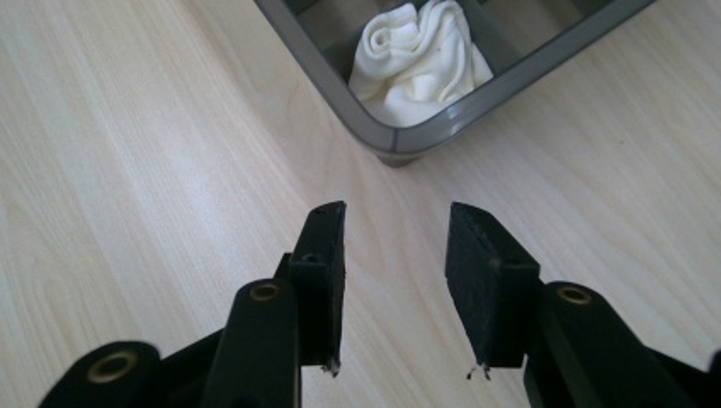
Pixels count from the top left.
Estimate how far from the lens the cloth located at (419,60) is.
1) 232 millimeters
2) 165 millimeters
3) 326 millimeters
Answer: 2)
Estimate how far from the lens pixel (596,60) is.
1) 125 millimeters
2) 204 millimeters
Answer: 2)
Estimate how far from the lens pixel (194,106) is.
1) 217 millimeters
2) 332 millimeters
3) 508 millimeters
Answer: 1)
Estimate how far from the lens pixel (34,99) is.
1) 101 millimeters
2) 151 millimeters
3) 68 millimeters
4) 224 millimeters
Answer: 4)
Estimate how far from the lens pixel (82,75) is.
1) 443 millimeters
2) 224 millimeters
Answer: 2)
Estimate how far from the lens pixel (213,31) is.
1) 119 millimeters
2) 221 millimeters
Answer: 2)
